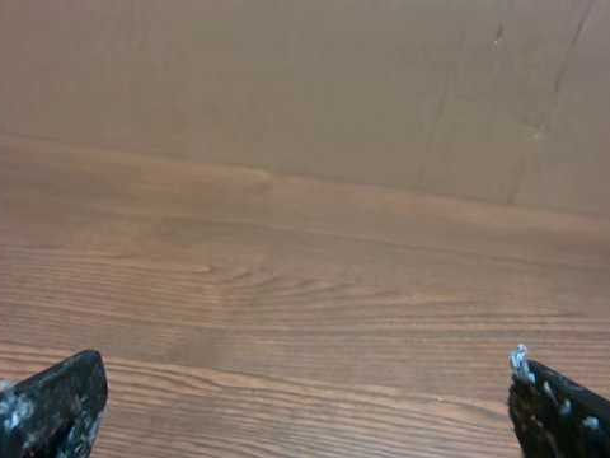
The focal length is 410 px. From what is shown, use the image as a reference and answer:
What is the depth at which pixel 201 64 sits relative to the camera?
1.836 feet

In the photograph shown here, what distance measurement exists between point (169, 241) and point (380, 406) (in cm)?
26.7

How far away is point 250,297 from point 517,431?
0.296 meters

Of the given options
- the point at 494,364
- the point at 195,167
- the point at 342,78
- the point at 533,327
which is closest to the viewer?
the point at 494,364

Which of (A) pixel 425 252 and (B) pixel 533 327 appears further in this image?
(A) pixel 425 252

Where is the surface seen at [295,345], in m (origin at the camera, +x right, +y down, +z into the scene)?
(-0.007, 0.092, 0.328)

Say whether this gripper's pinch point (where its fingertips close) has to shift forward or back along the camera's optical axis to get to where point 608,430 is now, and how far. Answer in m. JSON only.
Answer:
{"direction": "back", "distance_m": 0.031}

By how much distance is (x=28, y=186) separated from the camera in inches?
19.54

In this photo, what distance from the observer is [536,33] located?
1.694 feet

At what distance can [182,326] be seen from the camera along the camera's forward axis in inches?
13.06

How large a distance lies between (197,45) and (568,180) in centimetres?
56.7

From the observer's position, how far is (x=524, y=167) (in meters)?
0.601

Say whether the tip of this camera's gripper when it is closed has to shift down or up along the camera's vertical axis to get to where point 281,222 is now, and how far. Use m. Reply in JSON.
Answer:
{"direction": "up", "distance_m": 0.042}

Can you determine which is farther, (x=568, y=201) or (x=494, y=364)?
(x=568, y=201)

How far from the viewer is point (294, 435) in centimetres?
26.2

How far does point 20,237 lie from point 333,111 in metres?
0.400

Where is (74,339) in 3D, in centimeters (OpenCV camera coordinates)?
(-17.1, 8.2, 30.8)

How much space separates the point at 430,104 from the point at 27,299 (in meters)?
0.513

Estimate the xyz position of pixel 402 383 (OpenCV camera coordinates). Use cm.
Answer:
(7.3, 11.6, 30.7)

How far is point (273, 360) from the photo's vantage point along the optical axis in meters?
0.313

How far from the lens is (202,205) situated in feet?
1.662

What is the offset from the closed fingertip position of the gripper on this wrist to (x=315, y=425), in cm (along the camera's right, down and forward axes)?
(0.6, 9.5, 17.4)

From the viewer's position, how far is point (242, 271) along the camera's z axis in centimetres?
40.2

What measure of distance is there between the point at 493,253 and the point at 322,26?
1.170ft

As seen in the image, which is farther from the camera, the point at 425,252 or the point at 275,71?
the point at 275,71

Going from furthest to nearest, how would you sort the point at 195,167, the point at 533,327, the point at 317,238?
the point at 195,167 > the point at 317,238 > the point at 533,327

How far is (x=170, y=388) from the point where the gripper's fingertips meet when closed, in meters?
0.220
